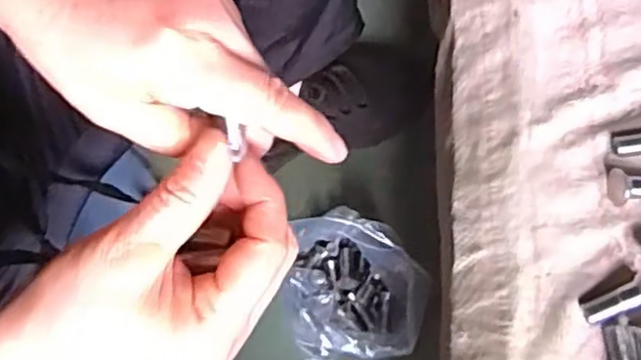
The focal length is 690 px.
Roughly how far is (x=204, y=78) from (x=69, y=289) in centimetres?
8.7

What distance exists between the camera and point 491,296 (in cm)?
36.2

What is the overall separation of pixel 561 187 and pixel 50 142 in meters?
0.297

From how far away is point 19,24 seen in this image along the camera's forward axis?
0.780ft

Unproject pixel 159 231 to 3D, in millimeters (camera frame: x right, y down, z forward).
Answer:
(-57, 18, 249)

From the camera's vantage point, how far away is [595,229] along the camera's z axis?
0.363 metres

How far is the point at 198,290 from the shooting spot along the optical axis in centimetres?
24.8

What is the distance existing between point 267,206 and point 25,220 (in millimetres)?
204

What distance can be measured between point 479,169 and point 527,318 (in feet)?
0.269

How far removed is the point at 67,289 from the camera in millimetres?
246

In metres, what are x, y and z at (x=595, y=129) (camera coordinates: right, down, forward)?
(0.152, -0.029, 0.377)

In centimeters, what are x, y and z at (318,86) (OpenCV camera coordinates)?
(-0.2, -8.5, 61.1)

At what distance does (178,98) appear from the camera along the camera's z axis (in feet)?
0.786

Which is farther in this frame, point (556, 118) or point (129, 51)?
point (556, 118)

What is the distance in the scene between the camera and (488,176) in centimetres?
37.6

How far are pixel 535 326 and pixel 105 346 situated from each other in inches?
8.22

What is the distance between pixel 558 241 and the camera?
0.361m

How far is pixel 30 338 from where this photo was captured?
25.2cm

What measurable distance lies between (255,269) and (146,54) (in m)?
0.086

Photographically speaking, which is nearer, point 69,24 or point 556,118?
point 69,24
